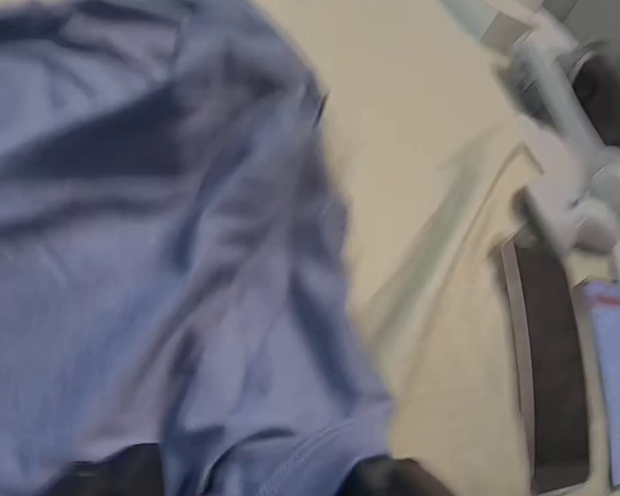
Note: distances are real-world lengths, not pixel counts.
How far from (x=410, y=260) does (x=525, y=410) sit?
0.361ft

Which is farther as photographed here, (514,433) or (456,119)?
(456,119)

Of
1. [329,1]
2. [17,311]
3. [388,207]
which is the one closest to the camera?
[17,311]

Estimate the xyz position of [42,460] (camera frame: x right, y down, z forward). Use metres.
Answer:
(-0.122, 0.098, 0.130)

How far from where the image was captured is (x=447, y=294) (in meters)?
0.20

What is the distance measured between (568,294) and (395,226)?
0.520 ft

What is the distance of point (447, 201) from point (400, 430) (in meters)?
0.15

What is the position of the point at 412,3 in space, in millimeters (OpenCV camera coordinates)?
(144, -316, 433)

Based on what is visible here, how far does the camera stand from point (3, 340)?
0.491 feet

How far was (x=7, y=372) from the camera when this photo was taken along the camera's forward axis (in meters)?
0.14

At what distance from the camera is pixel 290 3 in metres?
0.32

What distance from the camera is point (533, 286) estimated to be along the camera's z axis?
23.5 centimetres

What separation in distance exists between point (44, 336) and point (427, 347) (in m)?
0.19

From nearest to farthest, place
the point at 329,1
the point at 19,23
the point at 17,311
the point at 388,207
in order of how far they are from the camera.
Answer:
the point at 17,311
the point at 388,207
the point at 19,23
the point at 329,1

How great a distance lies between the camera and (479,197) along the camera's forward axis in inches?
10.02

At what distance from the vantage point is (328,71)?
272 mm

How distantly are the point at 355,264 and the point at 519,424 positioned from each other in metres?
0.13

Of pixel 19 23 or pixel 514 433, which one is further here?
pixel 19 23

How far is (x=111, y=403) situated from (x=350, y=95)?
24.4cm

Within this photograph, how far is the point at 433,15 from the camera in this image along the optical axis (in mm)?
439

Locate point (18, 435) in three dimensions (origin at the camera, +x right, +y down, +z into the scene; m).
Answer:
(-0.137, 0.089, 0.132)

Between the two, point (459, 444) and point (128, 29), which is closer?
point (459, 444)

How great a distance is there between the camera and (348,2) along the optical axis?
360 mm
